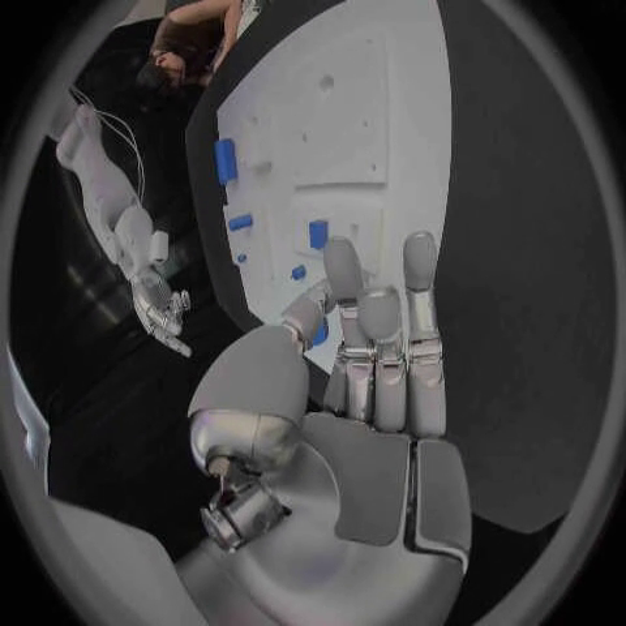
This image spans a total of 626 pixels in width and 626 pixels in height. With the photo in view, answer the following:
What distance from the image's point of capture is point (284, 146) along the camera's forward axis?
0.559 feet

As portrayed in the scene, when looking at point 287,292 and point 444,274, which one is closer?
point 444,274

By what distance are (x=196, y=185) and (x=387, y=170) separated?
58.1cm

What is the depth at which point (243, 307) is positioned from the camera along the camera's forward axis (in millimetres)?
463

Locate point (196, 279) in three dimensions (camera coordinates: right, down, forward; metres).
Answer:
(-0.747, -0.172, 0.962)

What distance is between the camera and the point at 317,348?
0.28m

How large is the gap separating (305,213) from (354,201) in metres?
0.06

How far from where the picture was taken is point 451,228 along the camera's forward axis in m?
0.10

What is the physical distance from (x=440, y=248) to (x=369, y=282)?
0.236 feet

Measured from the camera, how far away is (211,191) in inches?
14.00

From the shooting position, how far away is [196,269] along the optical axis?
932 millimetres

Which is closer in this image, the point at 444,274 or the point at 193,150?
the point at 444,274

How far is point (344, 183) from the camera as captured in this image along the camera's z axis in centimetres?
14.8

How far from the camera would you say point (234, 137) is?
0.22 metres

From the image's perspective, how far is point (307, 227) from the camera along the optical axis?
0.631 feet

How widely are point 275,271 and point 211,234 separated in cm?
32.5

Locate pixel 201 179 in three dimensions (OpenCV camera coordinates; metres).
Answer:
(-0.320, -0.306, 0.384)

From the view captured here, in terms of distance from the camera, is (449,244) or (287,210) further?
(287,210)

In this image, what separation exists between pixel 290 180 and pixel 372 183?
4.08 inches

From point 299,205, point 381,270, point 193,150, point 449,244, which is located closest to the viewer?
point 449,244

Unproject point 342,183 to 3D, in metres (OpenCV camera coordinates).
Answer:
(0.027, -0.100, 0.150)

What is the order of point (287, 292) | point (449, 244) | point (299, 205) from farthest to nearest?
point (287, 292) → point (299, 205) → point (449, 244)

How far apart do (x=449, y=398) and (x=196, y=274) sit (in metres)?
1.22
